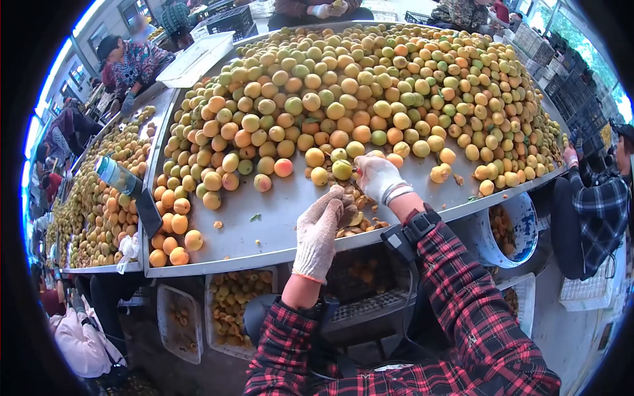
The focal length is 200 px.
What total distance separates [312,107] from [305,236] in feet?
1.151

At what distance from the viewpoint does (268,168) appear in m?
0.477

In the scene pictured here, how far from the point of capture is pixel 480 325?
0.174 meters

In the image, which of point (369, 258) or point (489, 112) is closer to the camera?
point (489, 112)

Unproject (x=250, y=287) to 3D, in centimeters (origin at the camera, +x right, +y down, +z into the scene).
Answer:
(-34.5, 34.7, 72.3)

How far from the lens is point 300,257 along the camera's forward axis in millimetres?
289

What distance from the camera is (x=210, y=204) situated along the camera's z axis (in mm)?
456

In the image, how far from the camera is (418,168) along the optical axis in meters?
0.521

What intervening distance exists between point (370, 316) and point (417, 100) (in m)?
0.643

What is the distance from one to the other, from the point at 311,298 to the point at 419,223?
0.210m

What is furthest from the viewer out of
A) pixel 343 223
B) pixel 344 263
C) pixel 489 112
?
pixel 344 263

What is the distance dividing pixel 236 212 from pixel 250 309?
25.2cm

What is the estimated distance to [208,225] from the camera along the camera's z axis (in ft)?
1.530

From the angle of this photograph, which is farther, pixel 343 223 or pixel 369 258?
pixel 369 258

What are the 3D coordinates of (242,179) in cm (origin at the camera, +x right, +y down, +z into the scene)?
(-25.2, -6.3, 51.1)

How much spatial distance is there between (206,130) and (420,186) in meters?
0.611

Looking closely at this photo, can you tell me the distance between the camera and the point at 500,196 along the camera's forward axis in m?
0.421

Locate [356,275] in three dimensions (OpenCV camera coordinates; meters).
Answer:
(0.084, 0.297, 0.781)

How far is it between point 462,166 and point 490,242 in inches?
10.23

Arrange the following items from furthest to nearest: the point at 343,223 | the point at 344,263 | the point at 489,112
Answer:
the point at 344,263 > the point at 489,112 > the point at 343,223

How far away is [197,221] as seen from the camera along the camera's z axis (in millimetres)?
472

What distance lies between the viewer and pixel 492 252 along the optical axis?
1.623 feet
